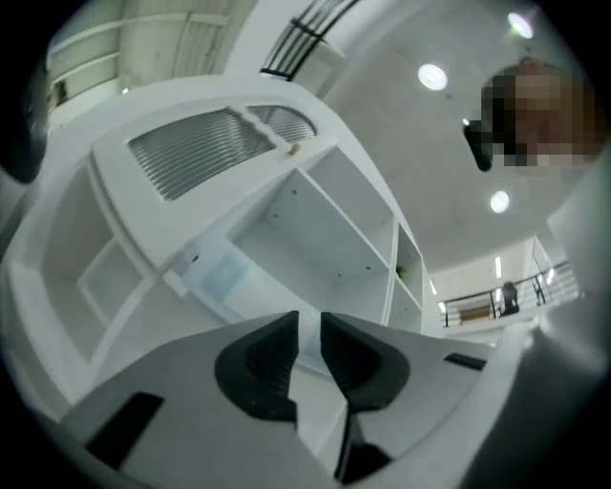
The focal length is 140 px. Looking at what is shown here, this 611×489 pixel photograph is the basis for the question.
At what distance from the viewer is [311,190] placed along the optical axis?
13.24 inches

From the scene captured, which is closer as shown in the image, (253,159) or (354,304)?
(253,159)

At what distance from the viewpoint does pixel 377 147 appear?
2.035 meters

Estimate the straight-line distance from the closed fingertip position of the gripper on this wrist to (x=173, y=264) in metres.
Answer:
0.170

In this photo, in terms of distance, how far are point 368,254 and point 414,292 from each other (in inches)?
15.09

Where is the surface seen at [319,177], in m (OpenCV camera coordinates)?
(0.058, -0.301, 0.613)

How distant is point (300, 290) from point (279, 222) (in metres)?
0.244

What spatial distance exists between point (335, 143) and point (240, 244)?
0.490 meters

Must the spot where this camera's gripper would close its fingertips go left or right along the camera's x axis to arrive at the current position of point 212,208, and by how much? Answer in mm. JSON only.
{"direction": "left", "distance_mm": 134}

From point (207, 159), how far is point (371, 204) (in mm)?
607

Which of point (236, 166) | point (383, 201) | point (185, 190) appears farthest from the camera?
point (383, 201)

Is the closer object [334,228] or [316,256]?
[334,228]

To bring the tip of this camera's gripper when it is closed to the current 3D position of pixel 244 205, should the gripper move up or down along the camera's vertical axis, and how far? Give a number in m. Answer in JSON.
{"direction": "up", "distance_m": 0.119}

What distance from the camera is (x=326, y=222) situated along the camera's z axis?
384mm

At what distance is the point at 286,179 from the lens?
328 mm

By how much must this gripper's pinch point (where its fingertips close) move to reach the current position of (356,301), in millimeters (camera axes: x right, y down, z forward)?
(148, 126, 308)

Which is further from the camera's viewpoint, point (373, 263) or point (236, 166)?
point (373, 263)

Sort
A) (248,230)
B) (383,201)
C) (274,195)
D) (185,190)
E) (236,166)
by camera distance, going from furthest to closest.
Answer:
1. (383,201)
2. (248,230)
3. (274,195)
4. (236,166)
5. (185,190)

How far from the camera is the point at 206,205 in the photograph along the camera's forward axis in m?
0.168

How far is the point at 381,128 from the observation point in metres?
1.810

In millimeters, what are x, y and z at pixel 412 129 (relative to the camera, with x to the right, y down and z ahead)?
(1619, -1746, 1542)

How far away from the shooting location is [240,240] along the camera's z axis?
424mm

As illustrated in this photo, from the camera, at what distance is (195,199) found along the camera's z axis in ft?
0.525

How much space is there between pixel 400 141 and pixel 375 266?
100.73 inches

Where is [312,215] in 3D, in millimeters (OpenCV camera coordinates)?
(17, -78, 389)

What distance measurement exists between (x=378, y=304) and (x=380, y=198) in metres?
0.432

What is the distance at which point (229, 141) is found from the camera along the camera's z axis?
0.227 meters
